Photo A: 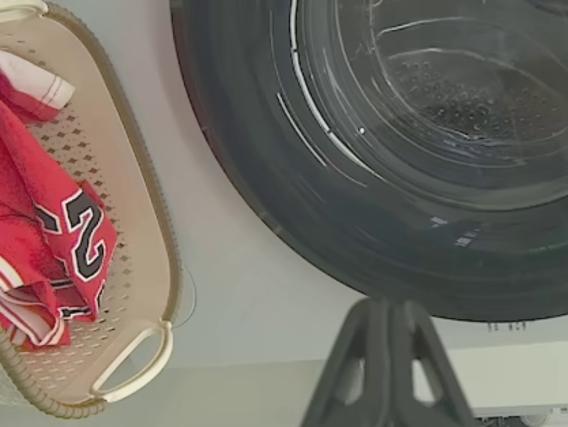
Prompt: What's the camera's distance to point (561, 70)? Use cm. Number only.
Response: 55.4

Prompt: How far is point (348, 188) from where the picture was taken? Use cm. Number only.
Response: 57.8

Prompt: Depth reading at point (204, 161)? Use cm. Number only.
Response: 64.1

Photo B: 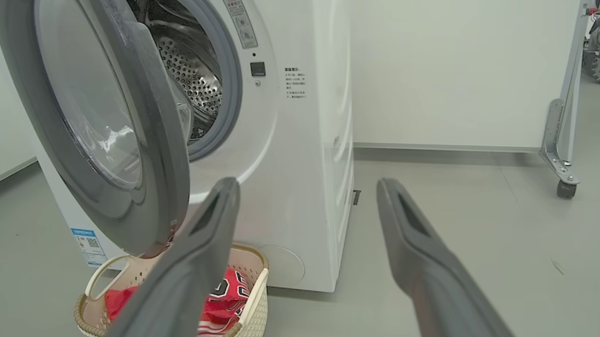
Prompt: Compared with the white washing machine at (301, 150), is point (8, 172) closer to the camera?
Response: no

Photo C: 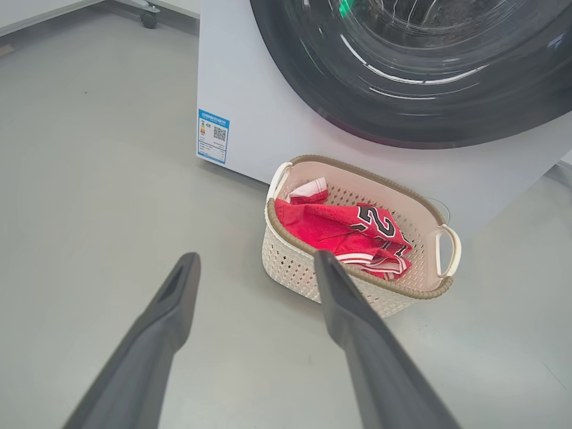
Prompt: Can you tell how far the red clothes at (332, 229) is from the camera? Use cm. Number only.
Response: 50.9

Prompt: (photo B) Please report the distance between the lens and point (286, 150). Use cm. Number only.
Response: 59.0

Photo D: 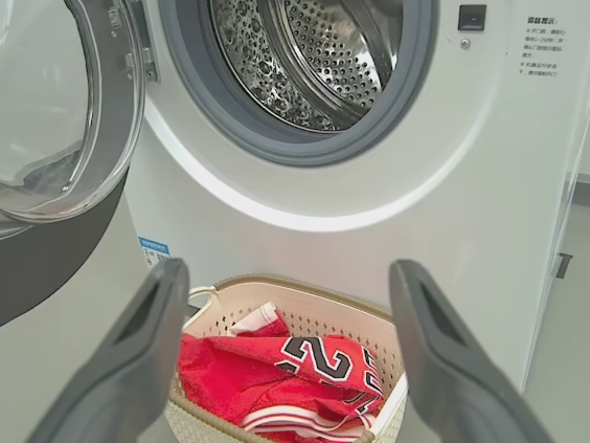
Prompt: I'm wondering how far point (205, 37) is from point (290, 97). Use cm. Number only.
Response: 13.1

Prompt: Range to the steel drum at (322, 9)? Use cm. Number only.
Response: 64.8

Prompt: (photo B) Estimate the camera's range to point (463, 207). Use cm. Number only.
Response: 101.6

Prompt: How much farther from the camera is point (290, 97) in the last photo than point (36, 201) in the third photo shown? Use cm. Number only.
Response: 23.0

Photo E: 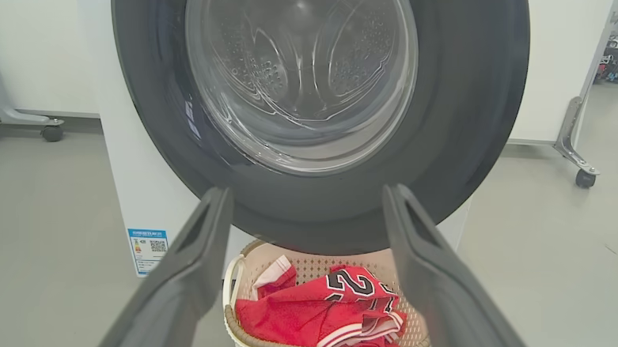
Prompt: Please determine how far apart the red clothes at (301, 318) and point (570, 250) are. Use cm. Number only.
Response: 83.2

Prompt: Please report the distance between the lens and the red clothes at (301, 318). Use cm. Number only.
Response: 58.7

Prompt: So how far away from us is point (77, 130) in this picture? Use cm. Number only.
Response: 116.7

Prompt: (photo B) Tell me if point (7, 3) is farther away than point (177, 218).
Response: yes

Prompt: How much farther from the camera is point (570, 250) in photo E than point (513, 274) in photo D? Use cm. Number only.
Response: 48.2

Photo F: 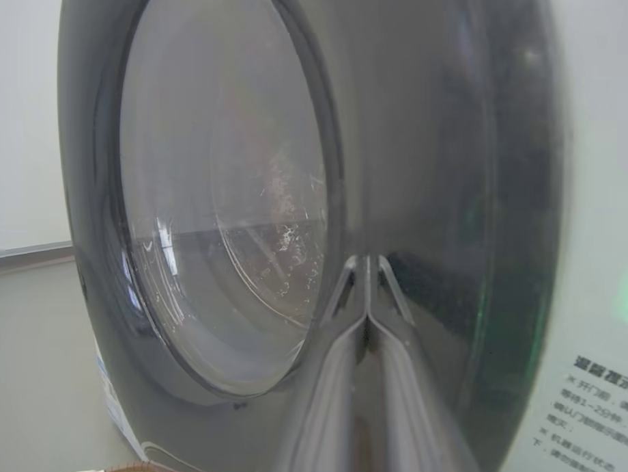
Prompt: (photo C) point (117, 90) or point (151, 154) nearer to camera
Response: point (151, 154)

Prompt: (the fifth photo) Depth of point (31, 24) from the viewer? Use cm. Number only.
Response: 101.1

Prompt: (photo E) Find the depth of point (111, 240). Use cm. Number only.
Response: 77.9

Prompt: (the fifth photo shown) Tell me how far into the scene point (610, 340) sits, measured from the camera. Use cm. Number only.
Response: 78.8

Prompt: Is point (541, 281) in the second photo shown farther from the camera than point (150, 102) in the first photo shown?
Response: yes

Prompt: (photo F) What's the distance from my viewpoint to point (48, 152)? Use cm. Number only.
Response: 94.6

